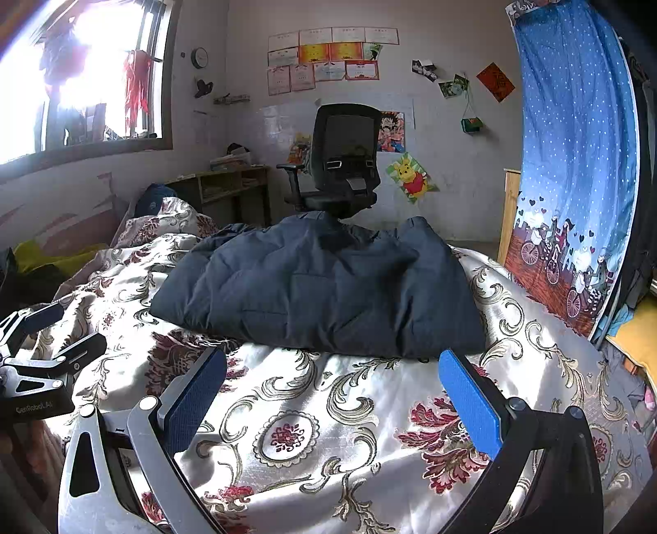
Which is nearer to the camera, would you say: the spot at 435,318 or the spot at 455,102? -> The spot at 435,318.
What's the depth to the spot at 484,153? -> 1.75 metres.
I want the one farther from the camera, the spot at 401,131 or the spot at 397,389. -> The spot at 401,131.
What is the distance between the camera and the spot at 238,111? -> 1.80 metres.
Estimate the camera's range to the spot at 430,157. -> 1.85 metres.
